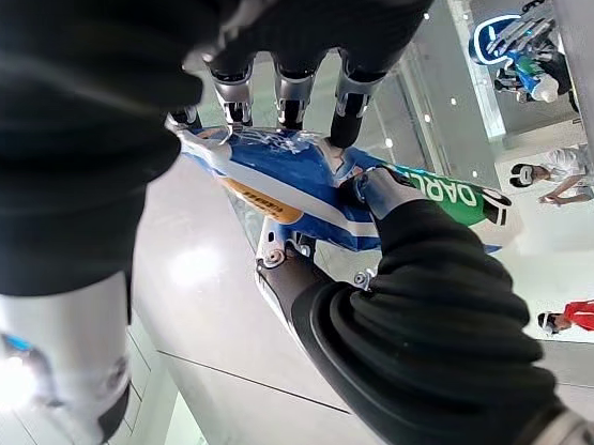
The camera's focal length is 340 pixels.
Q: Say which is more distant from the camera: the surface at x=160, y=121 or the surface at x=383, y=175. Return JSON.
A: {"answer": "surface at x=383, y=175"}
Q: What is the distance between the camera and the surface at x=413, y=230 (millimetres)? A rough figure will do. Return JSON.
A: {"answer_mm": 130}
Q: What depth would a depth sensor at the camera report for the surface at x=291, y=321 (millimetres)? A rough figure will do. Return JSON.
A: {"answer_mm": 153}
